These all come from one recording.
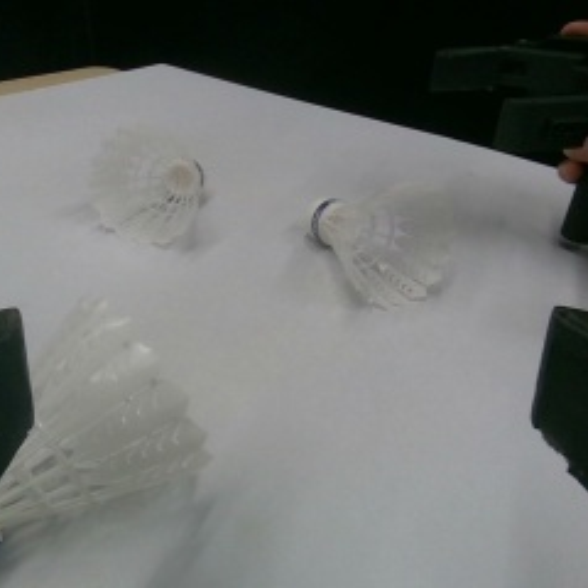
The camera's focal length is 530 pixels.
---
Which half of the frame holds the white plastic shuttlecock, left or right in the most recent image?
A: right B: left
A: right
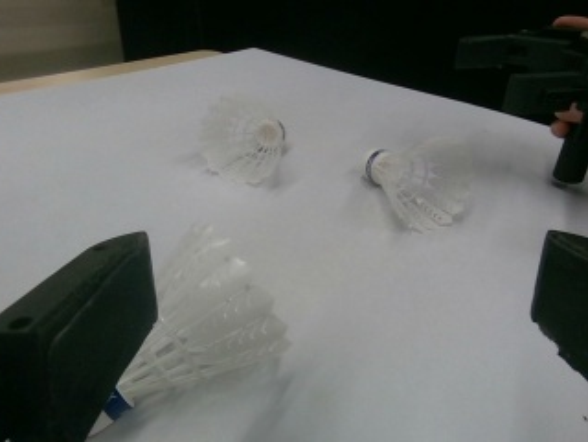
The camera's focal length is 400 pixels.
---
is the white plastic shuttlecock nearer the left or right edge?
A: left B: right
B: right
